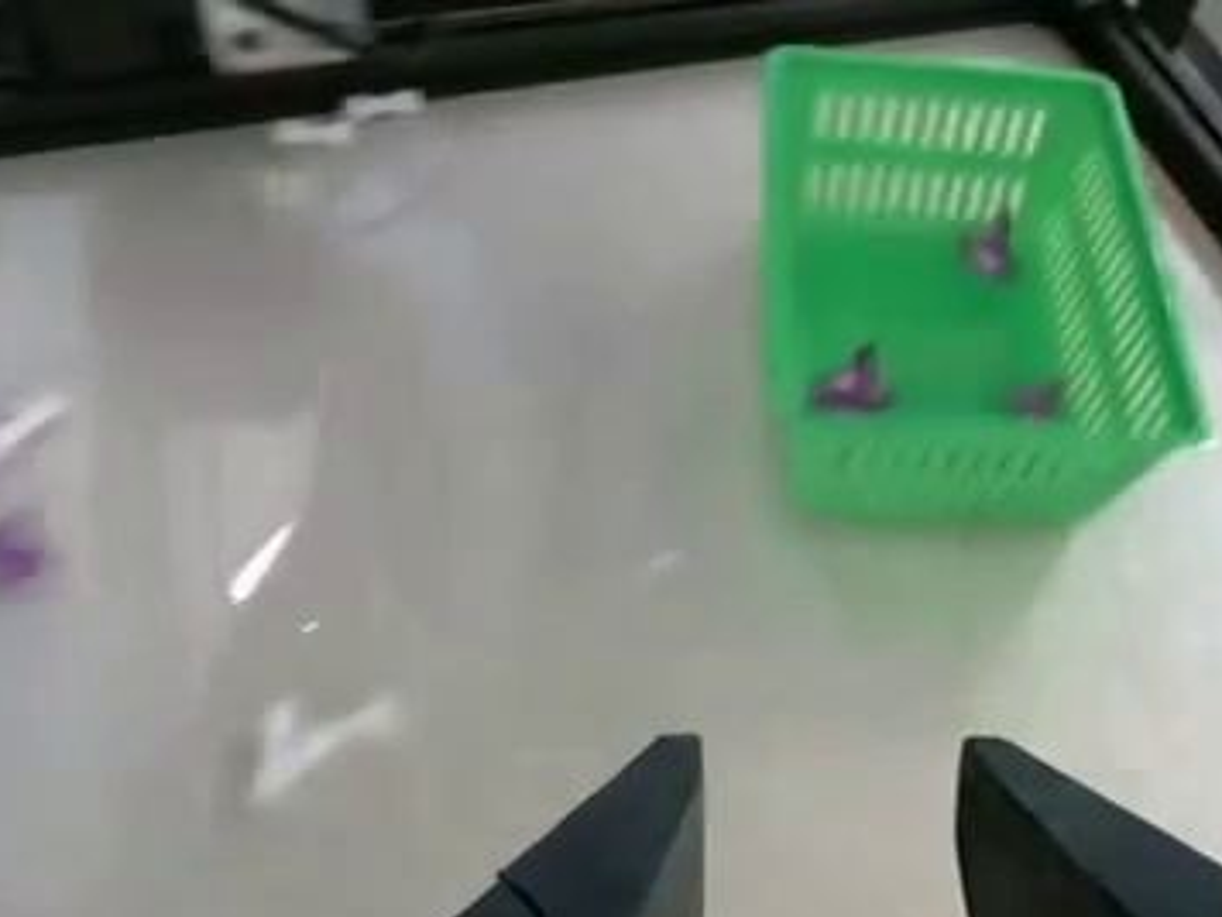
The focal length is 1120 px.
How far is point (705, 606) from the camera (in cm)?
30.8
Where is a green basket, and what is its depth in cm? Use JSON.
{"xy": [969, 290], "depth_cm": 37.8}
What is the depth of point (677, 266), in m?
0.374
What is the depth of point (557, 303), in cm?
36.0
